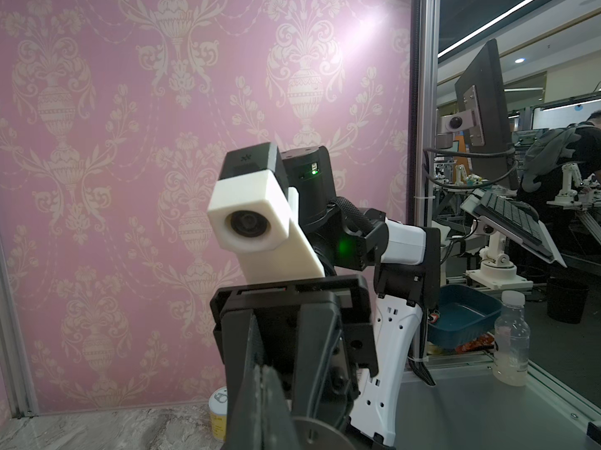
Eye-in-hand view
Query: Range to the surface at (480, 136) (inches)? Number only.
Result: 24.7
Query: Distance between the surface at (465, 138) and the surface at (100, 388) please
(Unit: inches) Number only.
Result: 43.2
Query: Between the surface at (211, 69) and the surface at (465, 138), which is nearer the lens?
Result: surface at (211, 69)
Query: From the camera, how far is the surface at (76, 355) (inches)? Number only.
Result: 25.5
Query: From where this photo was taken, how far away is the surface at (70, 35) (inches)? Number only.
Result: 21.0
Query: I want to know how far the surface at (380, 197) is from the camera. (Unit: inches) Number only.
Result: 28.2
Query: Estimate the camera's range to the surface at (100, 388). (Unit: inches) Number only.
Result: 26.5
